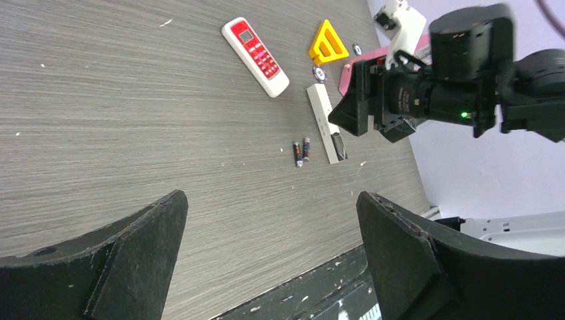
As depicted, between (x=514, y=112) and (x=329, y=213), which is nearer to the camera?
(x=514, y=112)

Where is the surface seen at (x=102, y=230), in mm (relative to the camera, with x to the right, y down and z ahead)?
(-58, 22, 92)

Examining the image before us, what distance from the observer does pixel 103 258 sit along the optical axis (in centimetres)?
7.4

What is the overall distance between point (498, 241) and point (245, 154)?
1.351 feet

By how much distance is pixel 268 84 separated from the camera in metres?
0.464

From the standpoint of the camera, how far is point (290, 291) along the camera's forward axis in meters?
0.402

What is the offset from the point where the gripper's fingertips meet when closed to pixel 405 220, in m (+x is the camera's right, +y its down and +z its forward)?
(0.046, 0.002, -0.049)

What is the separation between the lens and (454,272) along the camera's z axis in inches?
2.76

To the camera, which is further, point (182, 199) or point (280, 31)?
point (280, 31)

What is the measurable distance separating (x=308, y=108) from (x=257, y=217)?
24.2cm

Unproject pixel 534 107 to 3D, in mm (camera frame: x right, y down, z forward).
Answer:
(232, -49, 262)

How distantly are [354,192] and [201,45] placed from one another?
37.9cm

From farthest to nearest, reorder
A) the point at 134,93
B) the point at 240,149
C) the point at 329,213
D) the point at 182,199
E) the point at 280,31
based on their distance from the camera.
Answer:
1. the point at 280,31
2. the point at 329,213
3. the point at 240,149
4. the point at 134,93
5. the point at 182,199

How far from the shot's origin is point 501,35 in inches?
10.17

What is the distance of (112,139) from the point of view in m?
0.300

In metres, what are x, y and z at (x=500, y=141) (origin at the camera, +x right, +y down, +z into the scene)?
(0.542, -0.048, 0.710)

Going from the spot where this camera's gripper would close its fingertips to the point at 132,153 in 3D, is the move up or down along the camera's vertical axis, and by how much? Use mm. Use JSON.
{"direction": "up", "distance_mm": 27}

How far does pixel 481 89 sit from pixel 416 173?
0.545 m

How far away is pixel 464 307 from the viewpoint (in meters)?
0.067

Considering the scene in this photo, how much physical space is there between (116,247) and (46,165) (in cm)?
24.3

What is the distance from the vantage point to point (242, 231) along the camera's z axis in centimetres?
37.5

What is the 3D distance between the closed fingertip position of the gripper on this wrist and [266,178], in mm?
278

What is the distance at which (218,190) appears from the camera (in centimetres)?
36.8

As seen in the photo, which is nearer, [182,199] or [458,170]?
[182,199]

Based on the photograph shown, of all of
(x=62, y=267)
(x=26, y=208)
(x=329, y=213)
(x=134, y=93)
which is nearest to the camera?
(x=62, y=267)

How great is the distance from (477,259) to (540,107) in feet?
0.940

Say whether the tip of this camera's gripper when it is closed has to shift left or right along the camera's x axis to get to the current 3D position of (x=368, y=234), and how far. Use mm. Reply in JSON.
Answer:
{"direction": "right", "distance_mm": 43}
